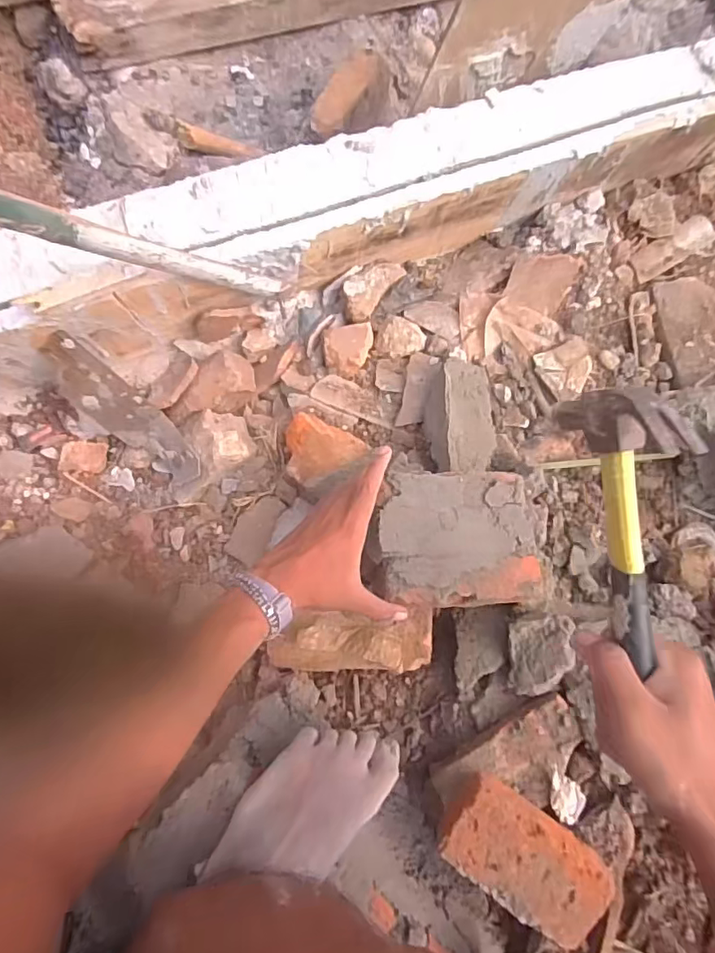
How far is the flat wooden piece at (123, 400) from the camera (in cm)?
66.6
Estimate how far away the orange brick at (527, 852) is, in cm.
53.8
